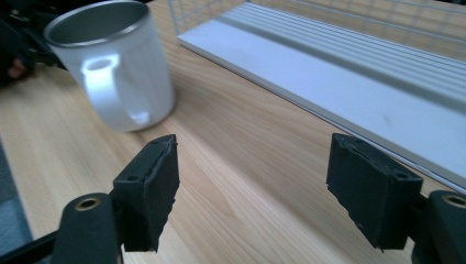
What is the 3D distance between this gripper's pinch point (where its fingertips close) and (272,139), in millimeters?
119

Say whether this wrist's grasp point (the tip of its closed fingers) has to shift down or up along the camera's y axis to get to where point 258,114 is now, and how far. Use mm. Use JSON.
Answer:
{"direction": "up", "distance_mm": 24}

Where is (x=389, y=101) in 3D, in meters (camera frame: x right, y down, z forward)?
(0.148, -0.028, 0.224)

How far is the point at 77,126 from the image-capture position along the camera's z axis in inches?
10.38

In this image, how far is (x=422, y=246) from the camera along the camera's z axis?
0.065m

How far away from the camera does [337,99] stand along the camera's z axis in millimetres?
232

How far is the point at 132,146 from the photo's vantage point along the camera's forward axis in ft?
0.776

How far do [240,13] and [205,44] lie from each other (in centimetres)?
10.1

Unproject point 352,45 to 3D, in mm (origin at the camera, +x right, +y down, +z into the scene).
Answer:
(147, -105, 291)

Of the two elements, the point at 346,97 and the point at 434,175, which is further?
the point at 346,97

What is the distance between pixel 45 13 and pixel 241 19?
0.899 feet

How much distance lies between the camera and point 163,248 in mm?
171

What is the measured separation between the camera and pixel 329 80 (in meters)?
0.252

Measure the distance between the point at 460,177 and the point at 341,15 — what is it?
0.298m

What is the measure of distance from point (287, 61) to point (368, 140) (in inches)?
5.00

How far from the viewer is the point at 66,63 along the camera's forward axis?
7.35 inches

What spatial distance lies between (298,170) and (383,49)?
19.4 centimetres

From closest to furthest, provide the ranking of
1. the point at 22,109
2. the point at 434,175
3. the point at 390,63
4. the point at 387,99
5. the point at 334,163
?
the point at 334,163
the point at 434,175
the point at 387,99
the point at 390,63
the point at 22,109

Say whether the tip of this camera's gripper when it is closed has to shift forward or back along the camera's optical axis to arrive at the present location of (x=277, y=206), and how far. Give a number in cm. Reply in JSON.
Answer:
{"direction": "forward", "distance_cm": 7.1}

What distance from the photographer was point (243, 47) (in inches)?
12.31

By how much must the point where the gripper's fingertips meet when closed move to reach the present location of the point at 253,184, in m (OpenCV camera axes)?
(0.008, 0.037, 0.086)

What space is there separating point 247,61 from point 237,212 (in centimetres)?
18.3

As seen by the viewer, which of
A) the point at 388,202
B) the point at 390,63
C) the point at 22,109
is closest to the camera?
the point at 388,202

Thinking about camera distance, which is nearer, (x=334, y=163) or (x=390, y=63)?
(x=334, y=163)

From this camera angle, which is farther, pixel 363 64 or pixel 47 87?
pixel 47 87

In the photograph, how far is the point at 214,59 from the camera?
0.318m

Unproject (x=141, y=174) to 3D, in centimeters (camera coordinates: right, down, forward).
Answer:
(-2.6, 1.2, 6.7)
